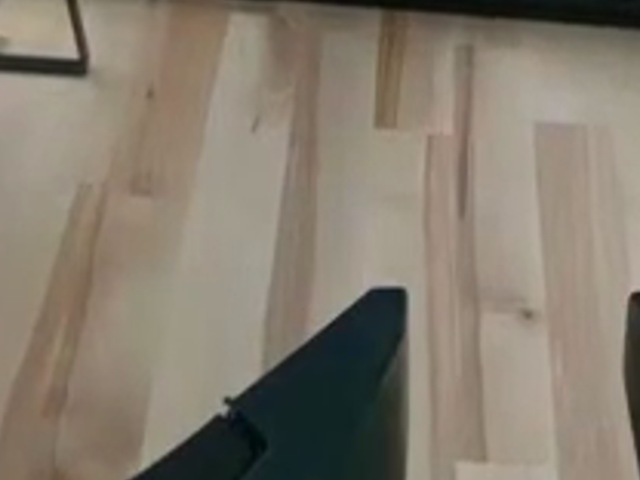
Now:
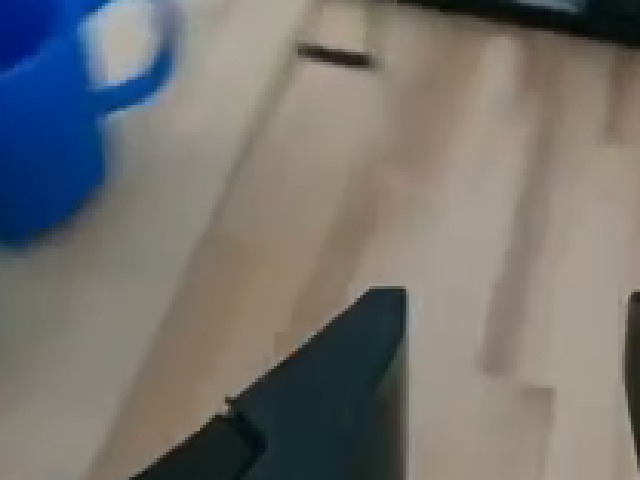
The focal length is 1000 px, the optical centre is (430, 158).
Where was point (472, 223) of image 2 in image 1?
[227, 253]
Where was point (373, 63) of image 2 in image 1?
[85, 67]
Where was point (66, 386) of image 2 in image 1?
out of view
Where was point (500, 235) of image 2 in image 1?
[263, 263]
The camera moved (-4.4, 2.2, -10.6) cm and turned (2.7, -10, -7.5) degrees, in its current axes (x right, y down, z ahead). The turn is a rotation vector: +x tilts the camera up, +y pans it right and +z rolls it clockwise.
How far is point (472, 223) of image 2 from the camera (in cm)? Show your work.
Match in image 1: (227, 253)
Lens distortion: small
With the camera's turn undone = (227, 253) rotated by (-2.7, 10, 7.5) degrees = (390, 283)
Disparity in x = 390 - 472 = -82 px
Pixels from centre = 390 - 430 = -40 px
Depth = (focal length · move right - pixels from centre · move ahead) / disparity = (1000 · (-4.4) - (-40) · (-10.6)) / (-82) = (-4400 - 424) / (-82) = -4824 / (-82) = 58.8 cm
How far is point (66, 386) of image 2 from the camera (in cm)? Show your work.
Match in image 1: out of view, so can't triangulate
Depth by eye ≈ 34.4 cm
